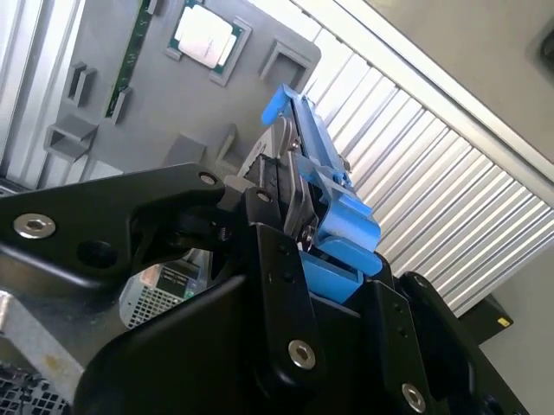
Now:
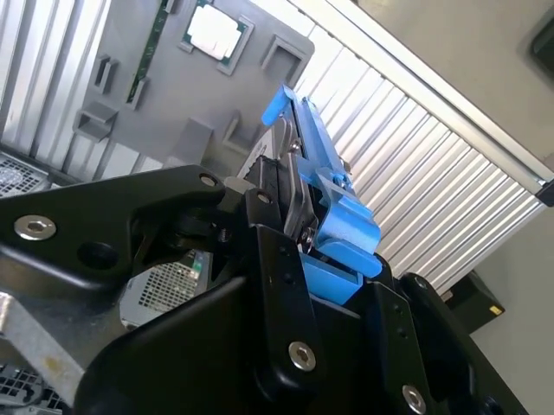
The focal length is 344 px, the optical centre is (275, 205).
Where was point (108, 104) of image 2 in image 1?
[86, 117]
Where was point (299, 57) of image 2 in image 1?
[303, 65]
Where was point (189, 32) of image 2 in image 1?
[176, 36]
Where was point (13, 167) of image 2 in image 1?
out of view
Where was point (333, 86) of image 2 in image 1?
[341, 96]
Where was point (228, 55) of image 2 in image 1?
[221, 63]
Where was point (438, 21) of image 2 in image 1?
[444, 21]
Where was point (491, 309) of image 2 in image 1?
[499, 320]
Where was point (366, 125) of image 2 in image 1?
[378, 140]
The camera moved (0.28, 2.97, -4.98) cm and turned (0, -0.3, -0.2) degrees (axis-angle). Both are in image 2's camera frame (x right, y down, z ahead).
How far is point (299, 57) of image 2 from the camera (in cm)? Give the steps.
Same point in image 1: (303, 65)
Lens distortion: small
Corrected for the turn = (303, 65) rotated by (0, 0.3, 0.2) degrees = (305, 65)
Disparity in y = 65 − 57 = 8 px, too small to triangulate
Estimated depth ≈ 38.7 cm
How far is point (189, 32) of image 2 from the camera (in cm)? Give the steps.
Same point in image 1: (176, 36)
Lens distortion: small
Corrected for the turn = (176, 36) rotated by (0, 0.3, 0.2) degrees = (179, 36)
Disparity in x = 179 − 189 = -10 px
Pixels from centre = 179 − 275 = -96 px
Depth = (focal length × move right − pixels from centre × move ahead) / disparity = (344 × 0.28 − (-96) × (-4.98)) / (-10) = (96.32 − 478.08) / (-10) = -381.76 / (-10) = 38.2 cm
